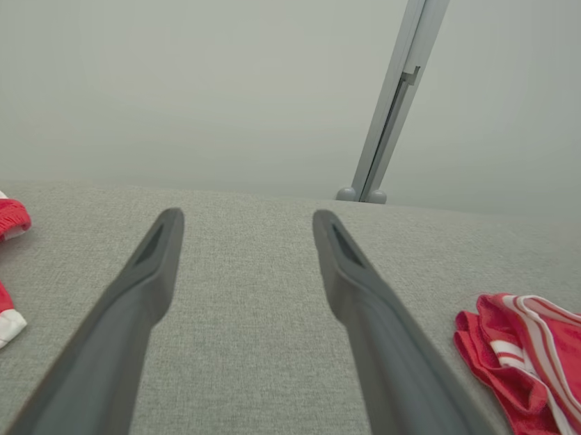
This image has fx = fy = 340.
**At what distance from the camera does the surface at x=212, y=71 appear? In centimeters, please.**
58.6 centimeters.

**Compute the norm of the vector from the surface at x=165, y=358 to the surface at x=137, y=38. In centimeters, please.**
54.5 centimeters.

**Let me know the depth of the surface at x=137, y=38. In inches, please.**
21.2 inches.

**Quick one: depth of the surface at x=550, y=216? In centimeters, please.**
85.6 centimeters.

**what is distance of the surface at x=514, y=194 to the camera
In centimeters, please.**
81.5 centimeters.

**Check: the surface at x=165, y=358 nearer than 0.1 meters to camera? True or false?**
False.

